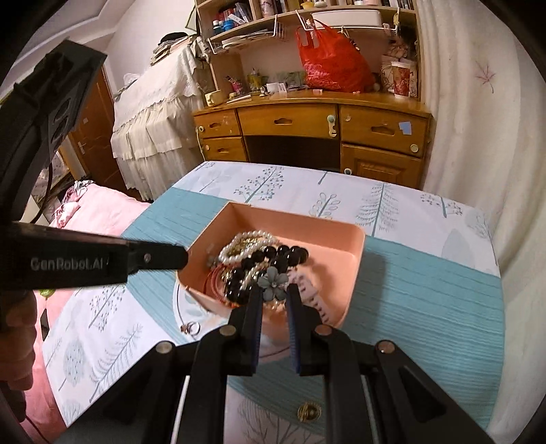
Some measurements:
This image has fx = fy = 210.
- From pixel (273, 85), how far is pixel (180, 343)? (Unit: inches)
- roughly 45.8 inches
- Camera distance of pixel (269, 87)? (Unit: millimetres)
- roughly 928 millimetres
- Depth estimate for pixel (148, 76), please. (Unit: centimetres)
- roughly 107.1 centimetres
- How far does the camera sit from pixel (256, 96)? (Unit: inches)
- roughly 35.4 inches
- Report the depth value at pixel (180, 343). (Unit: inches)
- roughly 7.5 inches
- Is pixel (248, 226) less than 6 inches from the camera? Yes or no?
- no
